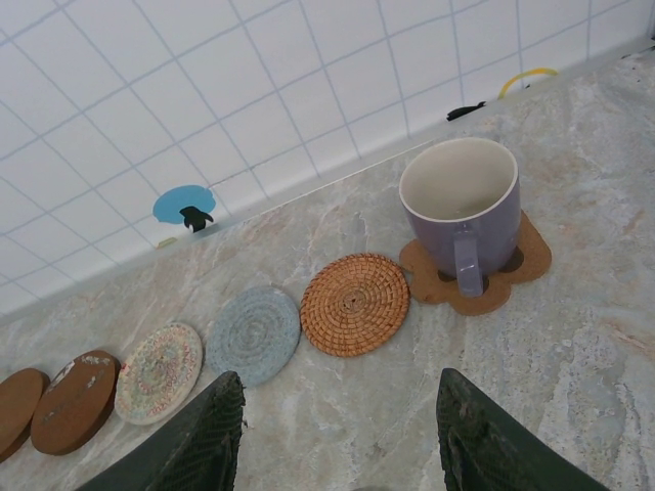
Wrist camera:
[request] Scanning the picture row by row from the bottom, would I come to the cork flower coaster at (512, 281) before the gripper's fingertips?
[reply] no
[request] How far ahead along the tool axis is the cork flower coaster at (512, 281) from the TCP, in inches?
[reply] 8.3 inches
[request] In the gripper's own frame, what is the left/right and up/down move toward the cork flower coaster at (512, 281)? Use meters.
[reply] 0.142 meters right; 0.095 meters down
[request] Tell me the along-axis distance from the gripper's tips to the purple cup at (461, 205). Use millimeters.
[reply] 279 millimeters
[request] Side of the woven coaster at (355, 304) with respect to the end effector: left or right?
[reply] right
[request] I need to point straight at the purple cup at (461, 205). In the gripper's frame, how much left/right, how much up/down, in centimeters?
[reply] 11.4 centimeters right; 5.4 centimeters down
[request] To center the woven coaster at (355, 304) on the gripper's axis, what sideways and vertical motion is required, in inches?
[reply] 0.7 inches right; 5.4 inches down
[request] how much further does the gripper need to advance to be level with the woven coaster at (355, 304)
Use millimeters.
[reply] 240 millimeters
